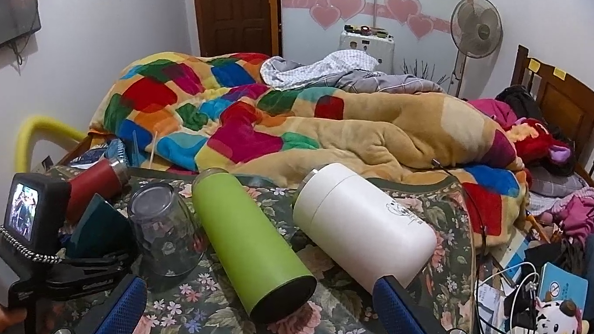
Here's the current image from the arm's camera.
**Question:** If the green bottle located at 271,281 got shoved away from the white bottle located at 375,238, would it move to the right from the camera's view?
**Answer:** no

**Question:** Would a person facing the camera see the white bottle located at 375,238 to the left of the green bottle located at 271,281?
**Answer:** yes

